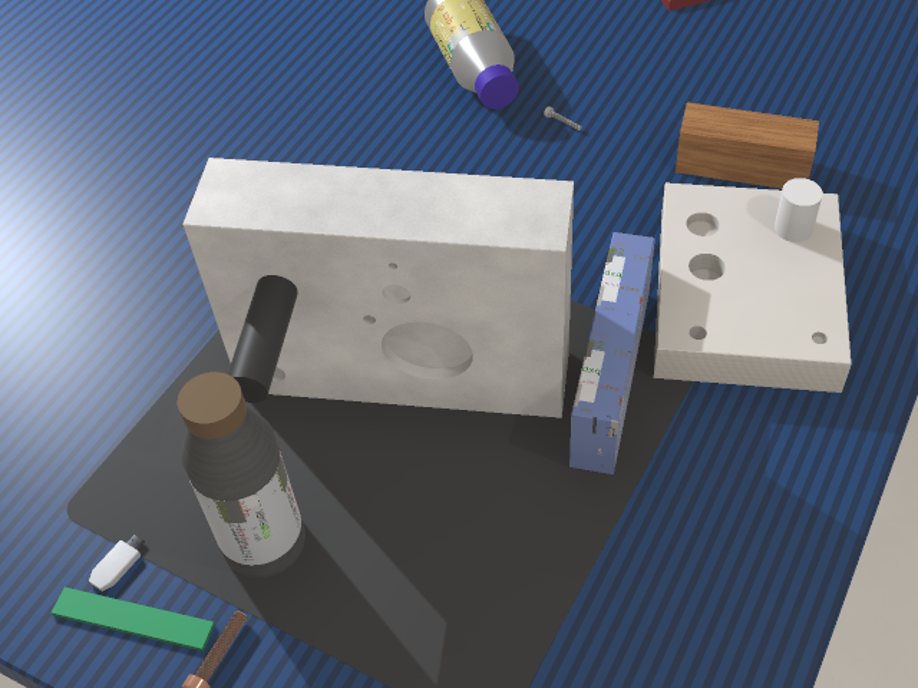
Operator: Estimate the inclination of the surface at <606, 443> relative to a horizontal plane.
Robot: Roughly 90°.
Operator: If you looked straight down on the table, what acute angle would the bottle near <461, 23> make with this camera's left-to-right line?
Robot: Roughly 71°.
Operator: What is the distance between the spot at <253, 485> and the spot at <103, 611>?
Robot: Roughly 13.0 cm.
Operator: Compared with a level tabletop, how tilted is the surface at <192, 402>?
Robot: Roughly 0°.
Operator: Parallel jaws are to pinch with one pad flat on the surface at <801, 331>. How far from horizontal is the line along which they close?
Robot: Roughly 90°.
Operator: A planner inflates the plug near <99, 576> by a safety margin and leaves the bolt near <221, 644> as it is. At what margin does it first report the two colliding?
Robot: Roughly 7.0 cm.
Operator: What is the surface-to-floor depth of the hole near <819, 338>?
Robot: Roughly 0.4 cm.
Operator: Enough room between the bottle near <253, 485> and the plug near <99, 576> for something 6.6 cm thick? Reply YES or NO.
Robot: NO.
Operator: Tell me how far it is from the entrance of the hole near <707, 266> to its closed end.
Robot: Roughly 1.5 cm.
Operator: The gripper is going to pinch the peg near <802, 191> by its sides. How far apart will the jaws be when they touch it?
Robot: Roughly 2.5 cm.
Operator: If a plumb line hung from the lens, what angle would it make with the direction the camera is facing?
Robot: Roughly 38°.
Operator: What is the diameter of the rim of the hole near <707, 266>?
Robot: Roughly 2.3 cm.
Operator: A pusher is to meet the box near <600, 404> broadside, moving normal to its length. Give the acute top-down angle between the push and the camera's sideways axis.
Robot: Roughly 18°.
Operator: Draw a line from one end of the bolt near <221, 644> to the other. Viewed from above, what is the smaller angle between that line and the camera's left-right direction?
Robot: Roughly 64°.
